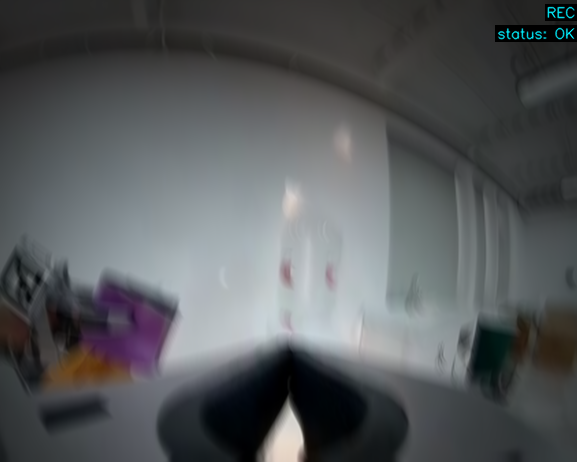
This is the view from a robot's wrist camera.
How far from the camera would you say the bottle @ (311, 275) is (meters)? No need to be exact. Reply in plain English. Roughly 0.8 m from the viewpoint.
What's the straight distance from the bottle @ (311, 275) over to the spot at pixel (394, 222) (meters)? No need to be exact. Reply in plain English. Estimated: 1.3 m.
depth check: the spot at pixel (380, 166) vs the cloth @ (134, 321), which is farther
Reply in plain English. The spot at pixel (380, 166) lies farther out.
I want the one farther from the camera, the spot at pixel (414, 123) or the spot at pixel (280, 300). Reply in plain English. The spot at pixel (414, 123) is farther.
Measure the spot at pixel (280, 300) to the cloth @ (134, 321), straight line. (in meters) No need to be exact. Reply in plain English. Estimated: 0.7 m.
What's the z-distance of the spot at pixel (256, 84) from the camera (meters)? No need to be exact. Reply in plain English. 1.3 m, roughly.
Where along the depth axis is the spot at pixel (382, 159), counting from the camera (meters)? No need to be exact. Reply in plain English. 1.6 m from the camera.
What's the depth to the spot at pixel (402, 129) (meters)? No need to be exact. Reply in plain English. That's 1.9 m.
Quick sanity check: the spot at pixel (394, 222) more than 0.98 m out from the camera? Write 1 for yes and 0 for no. 1
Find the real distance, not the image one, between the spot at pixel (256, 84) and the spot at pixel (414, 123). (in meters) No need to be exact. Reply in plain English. They're about 1.6 m apart.
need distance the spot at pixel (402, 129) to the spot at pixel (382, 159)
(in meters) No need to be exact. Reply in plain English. roughly 0.6 m
